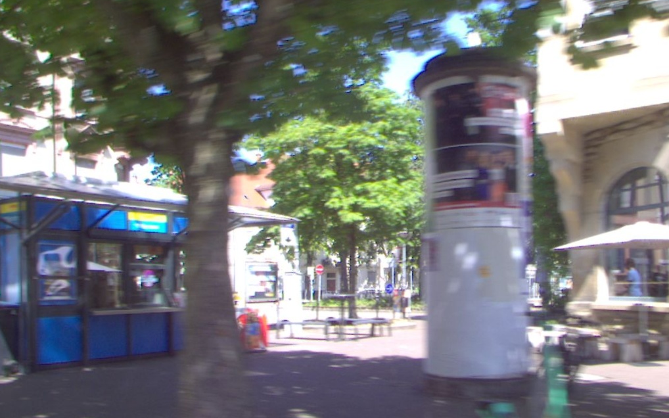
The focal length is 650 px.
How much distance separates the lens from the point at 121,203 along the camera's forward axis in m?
10.2

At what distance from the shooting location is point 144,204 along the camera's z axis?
10.5 metres

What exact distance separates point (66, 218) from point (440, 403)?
700 cm

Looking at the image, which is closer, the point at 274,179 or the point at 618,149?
the point at 618,149

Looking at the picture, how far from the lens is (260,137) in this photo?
399 cm

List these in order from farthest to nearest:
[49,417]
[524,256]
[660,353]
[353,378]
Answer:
1. [660,353]
2. [353,378]
3. [524,256]
4. [49,417]

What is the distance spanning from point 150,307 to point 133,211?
5.62 ft

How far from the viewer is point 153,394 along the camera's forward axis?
26.9 feet

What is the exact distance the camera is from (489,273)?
7588 millimetres

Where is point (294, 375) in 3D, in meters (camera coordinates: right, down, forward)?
(-0.62, 2.49, 9.85)

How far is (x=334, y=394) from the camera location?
808 cm

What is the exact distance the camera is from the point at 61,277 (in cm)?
1052

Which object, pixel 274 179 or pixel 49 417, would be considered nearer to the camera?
pixel 49 417

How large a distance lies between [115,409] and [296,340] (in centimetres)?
898

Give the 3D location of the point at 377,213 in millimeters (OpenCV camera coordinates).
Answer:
(1411, 146, 20807)

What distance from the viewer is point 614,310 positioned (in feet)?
39.7

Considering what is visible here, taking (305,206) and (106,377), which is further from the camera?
(305,206)

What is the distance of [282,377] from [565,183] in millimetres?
7094

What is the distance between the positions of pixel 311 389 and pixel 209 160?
506 cm

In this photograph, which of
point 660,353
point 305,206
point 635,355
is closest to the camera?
point 635,355

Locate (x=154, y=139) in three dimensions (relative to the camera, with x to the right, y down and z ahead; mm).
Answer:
(-1265, -456, 4742)

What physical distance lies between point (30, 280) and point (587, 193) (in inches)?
411

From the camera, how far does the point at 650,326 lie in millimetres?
11278
